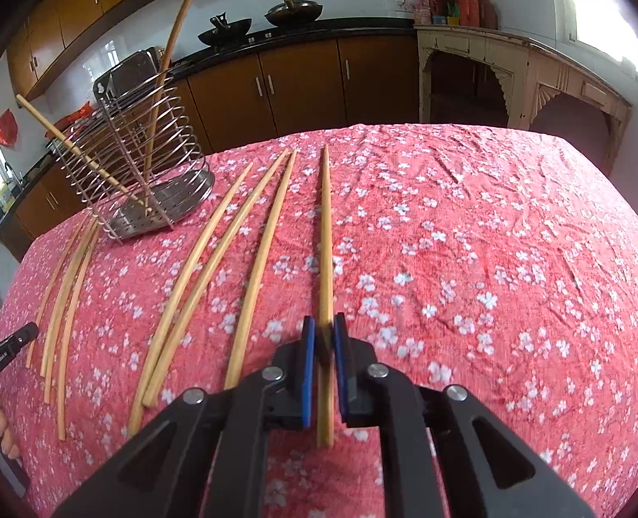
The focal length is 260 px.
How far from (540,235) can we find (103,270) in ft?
1.305

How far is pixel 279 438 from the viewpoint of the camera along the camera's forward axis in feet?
0.313

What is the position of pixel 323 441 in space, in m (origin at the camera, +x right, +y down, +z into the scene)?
(0.002, 0.081, 0.092)

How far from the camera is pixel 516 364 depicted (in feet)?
0.314

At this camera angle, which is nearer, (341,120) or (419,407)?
(419,407)

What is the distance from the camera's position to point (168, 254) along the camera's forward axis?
0.189 meters

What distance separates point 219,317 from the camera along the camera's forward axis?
14.3 centimetres

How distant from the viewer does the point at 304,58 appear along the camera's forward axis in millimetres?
928

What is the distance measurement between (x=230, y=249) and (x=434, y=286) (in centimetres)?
13.9

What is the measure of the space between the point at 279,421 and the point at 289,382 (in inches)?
0.60

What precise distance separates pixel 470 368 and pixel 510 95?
2.494ft

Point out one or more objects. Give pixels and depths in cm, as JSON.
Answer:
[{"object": "chopstick", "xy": [326, 240], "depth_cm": 16.7}]

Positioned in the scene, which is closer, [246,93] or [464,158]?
[464,158]

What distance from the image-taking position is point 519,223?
0.157m

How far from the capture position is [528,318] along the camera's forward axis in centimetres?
10.9

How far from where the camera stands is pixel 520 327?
0.108 meters

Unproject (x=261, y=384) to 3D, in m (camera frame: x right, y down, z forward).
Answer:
(-0.018, 0.039, 0.073)

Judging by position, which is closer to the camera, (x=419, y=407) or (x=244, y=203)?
(x=419, y=407)
